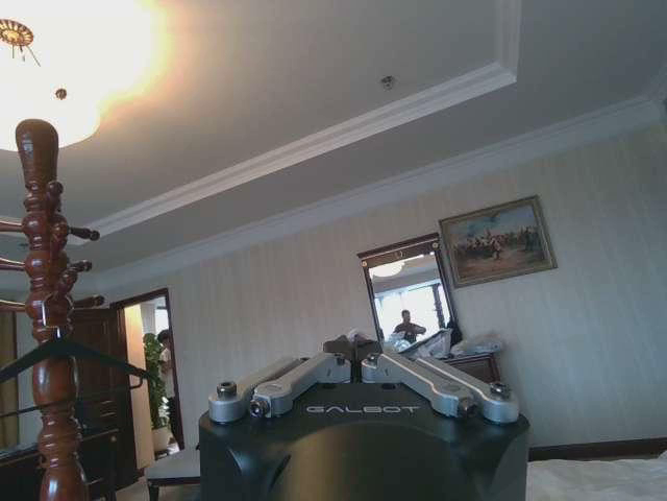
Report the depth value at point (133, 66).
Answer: 6.5 feet from the camera.
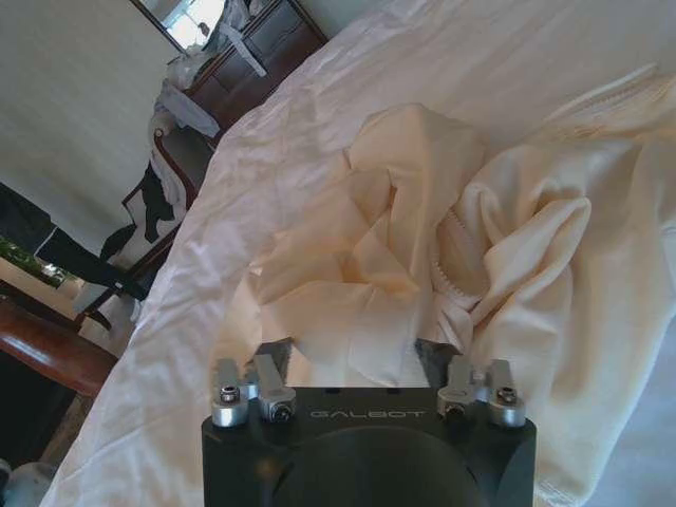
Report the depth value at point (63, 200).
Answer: 12.6 feet from the camera.
